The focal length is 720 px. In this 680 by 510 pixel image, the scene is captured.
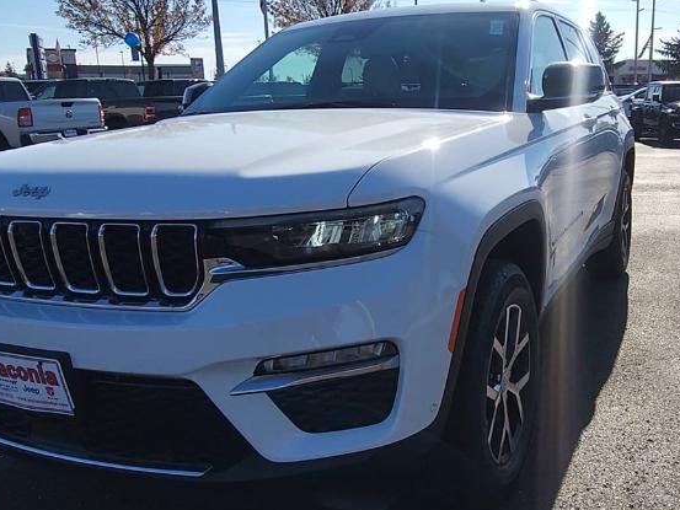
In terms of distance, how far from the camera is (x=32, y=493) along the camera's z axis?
9.51 feet

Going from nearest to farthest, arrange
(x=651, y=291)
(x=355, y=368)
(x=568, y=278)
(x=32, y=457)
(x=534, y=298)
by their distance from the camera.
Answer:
(x=355, y=368) → (x=32, y=457) → (x=534, y=298) → (x=568, y=278) → (x=651, y=291)

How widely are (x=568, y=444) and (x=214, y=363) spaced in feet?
5.81

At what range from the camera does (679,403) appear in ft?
10.7

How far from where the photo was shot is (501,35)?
3326 mm

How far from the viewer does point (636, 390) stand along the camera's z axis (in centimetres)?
346

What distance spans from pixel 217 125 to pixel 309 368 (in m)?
1.36

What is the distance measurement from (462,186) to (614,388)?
5.95 ft

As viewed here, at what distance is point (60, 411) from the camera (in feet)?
6.99

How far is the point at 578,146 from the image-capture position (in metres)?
3.62

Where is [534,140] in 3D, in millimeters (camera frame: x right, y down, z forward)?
(822, -484, 2980)

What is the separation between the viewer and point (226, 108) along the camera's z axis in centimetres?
358

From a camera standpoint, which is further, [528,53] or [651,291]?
[651,291]

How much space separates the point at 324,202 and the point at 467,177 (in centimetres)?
62

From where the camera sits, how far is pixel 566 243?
11.2 ft

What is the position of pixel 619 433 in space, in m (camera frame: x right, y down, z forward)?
(1.22, 0.78, 3.04)

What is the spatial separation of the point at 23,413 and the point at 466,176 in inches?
60.2

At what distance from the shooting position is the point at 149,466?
6.72ft

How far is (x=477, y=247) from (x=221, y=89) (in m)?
2.12

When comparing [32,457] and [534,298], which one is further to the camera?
[534,298]

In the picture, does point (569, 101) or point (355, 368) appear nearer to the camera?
point (355, 368)

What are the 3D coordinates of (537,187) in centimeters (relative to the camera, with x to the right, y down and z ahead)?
(79, -27, 281)

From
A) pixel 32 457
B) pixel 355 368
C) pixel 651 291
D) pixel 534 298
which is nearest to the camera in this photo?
pixel 355 368
